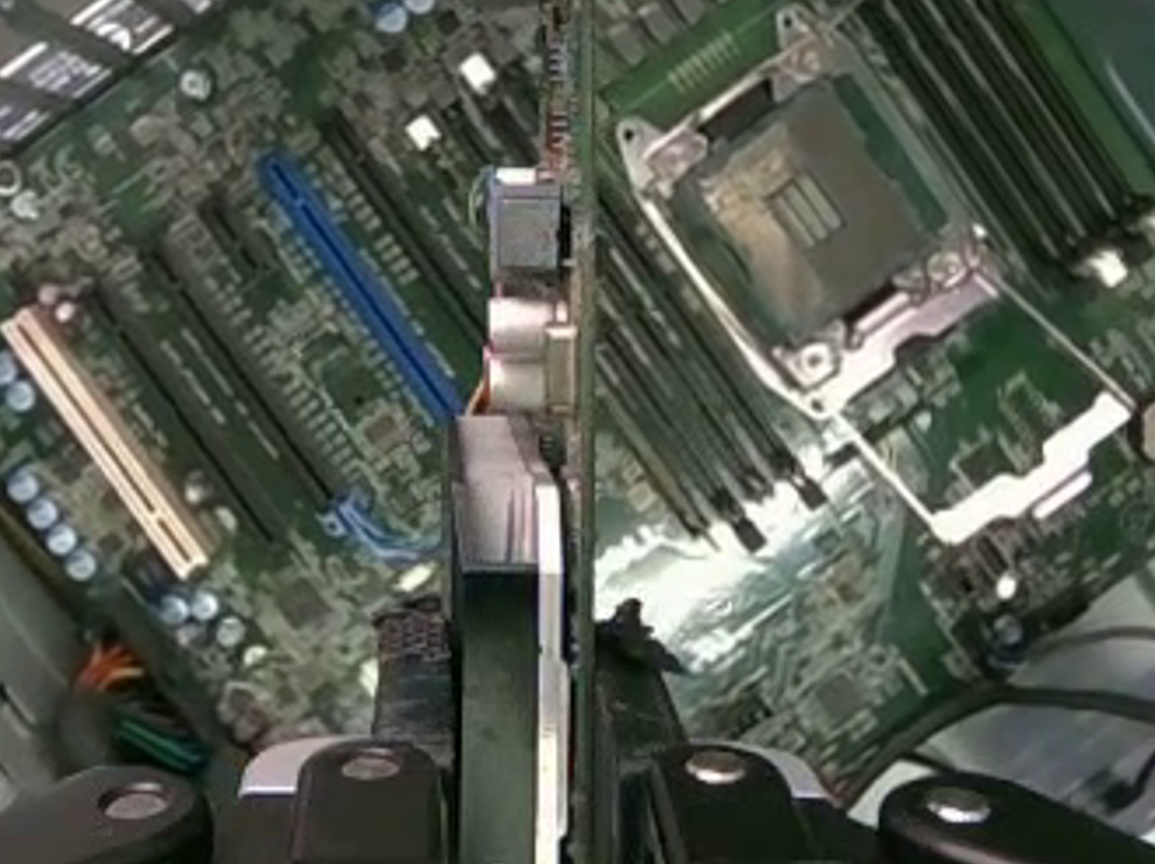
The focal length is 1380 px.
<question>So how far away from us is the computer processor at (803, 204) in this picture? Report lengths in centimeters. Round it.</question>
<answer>39 centimetres.</answer>
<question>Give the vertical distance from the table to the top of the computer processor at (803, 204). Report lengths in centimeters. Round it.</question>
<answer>2 centimetres.</answer>
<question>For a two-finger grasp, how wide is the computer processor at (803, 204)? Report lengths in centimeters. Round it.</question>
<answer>5 centimetres.</answer>
